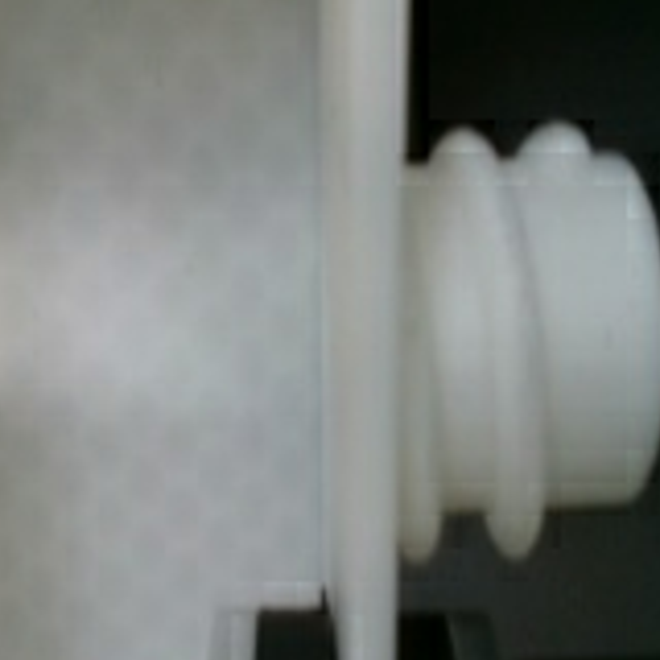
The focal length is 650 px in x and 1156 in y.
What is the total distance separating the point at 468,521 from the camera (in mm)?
111

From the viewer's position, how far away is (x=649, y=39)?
3.90 inches

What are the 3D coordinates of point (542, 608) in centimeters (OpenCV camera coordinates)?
(3.7, 2.7, 11.6)

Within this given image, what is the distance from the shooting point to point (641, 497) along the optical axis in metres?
0.11

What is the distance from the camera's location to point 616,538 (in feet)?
0.38

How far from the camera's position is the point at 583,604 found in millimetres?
117

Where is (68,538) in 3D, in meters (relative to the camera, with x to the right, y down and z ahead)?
(-0.046, 0.020, 0.112)

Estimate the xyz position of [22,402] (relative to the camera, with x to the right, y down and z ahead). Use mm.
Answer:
(-51, 7, 107)

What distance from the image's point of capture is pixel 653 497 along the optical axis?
11.3 cm

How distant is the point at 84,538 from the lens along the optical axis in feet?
0.37

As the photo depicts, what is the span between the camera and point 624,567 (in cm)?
11.6

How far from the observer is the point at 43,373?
0.11m
